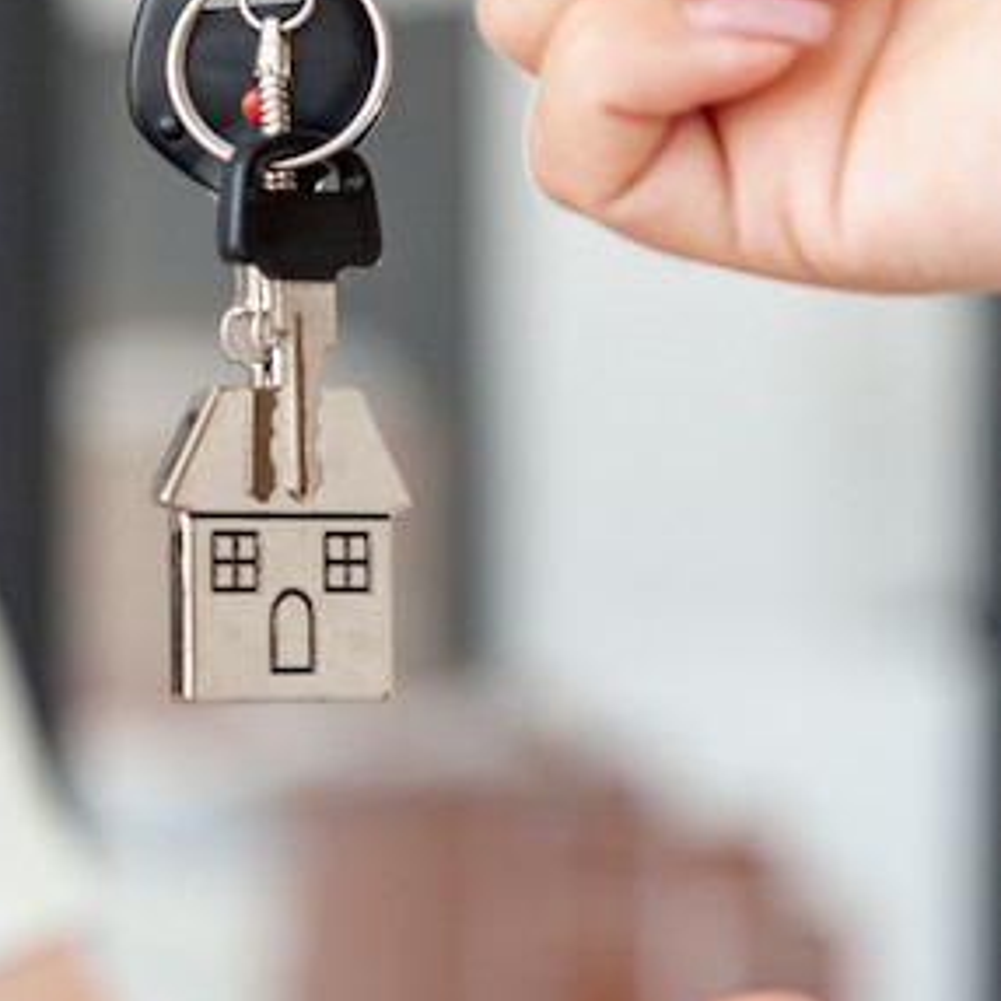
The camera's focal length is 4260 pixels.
depth reading for the silver key blade @ [299, 379]	19.4 inches
depth reading for the surface at [302, 547]	19.2 inches
depth reading for the house-shaped keychain @ [278, 558]	19.1 inches
depth reading for the surface at [964, 257]	20.8 inches
